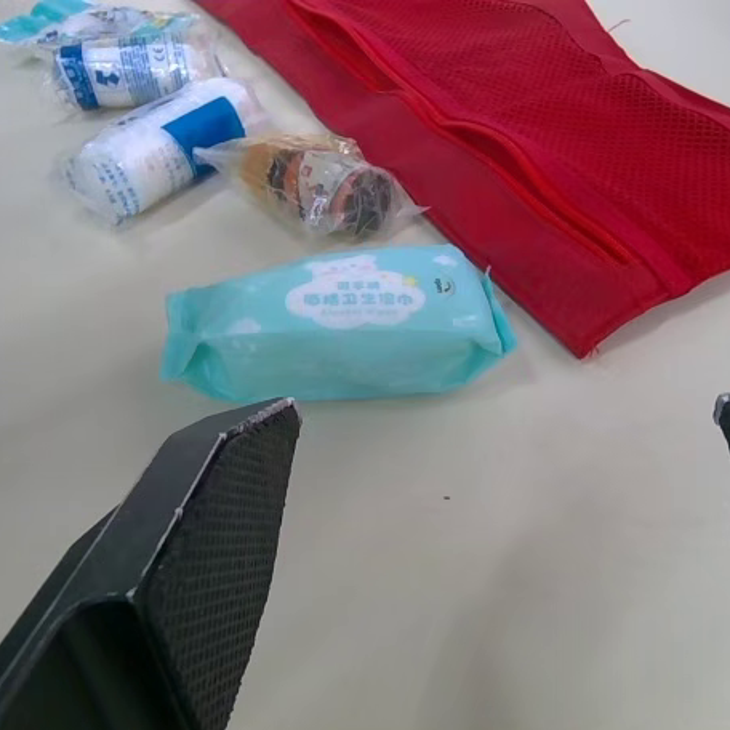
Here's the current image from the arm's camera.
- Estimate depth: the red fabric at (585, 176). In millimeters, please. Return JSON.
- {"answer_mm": 252}
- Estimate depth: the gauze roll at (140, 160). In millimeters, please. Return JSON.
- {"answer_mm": 243}
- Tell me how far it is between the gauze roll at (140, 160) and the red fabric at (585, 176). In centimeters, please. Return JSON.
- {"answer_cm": 17.7}
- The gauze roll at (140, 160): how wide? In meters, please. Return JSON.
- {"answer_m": 0.035}
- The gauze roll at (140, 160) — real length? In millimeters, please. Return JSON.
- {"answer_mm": 88}
